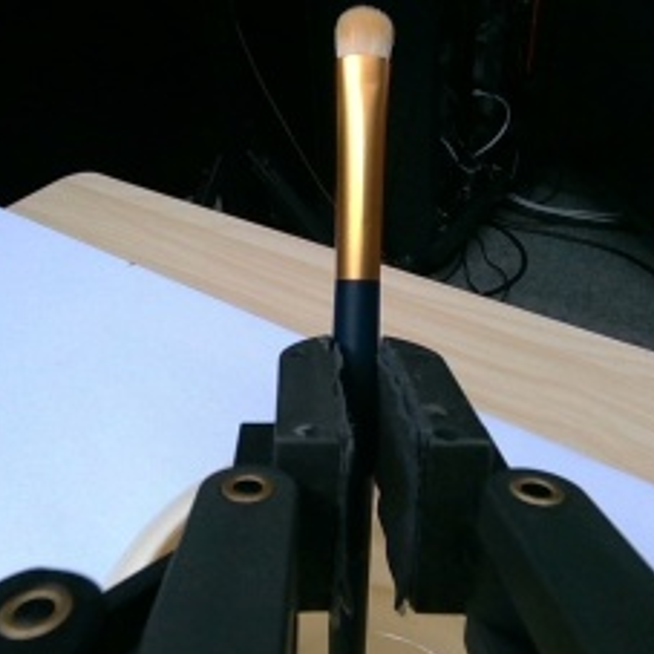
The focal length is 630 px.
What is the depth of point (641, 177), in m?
1.291
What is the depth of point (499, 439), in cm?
25.5
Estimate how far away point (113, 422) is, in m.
0.290
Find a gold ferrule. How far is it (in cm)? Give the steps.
Position in the image: (358, 67)
Edge pixels: (359, 278), (363, 56)
Size in the image = sqrt((363 - 359)^2 + (278 - 56)^2) = 222 px
Real size: about 2.9 cm
Distance = focal length * real size / size in the image = 630 * 2.9 / 222 = 8.2 cm
